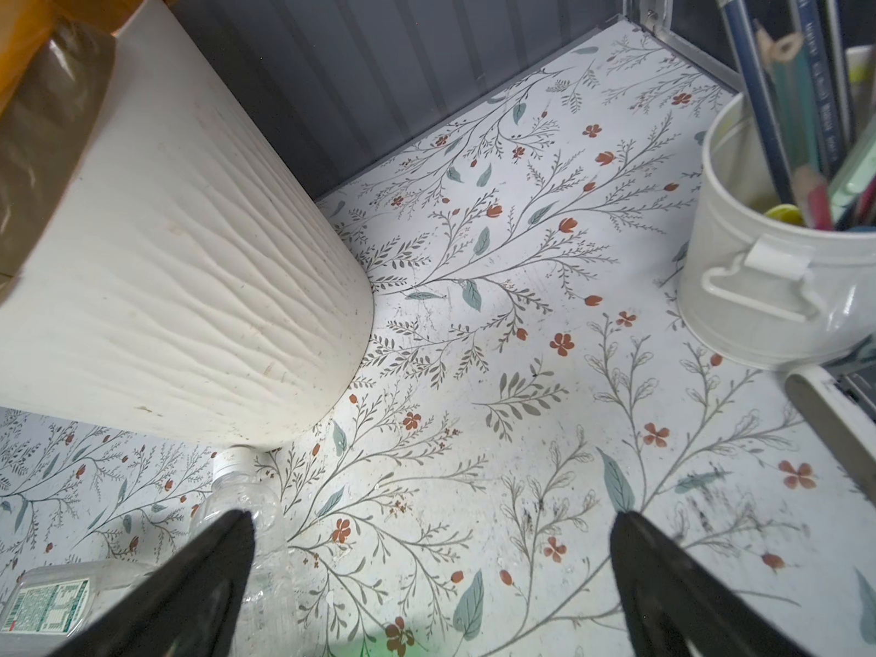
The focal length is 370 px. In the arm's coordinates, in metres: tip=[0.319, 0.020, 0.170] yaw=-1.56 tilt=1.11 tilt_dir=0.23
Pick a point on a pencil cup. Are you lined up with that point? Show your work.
Pencil cup: at (785, 293)
Going straight down, the gripper lands at: (538, 562)
Gap right in the image ≈ 0.132 m
Gap up in the image ≈ 0.083 m
Image right, in the arm's axes = (cos(yaw), sin(yaw)) = (cos(-1.56), sin(-1.56)) = (0.011, -1.000)
Image up, in the arm's axes = (-sin(yaw), cos(yaw)) = (1.000, 0.011)
Move = gap right * image right + gap up * image up = 0.132 * (0.011, -1.000) + 0.083 * (1.000, 0.011) = (0.084, -0.131) m
Target = tip + move = (0.319, 0.020) + (0.084, -0.131) = (0.403, -0.111) m
Length of the move = sqrt(0.084^2 + (-0.131)^2) = 0.156 m
Lined up (within 0.02 m)? 0.156 >= 0.02, so no
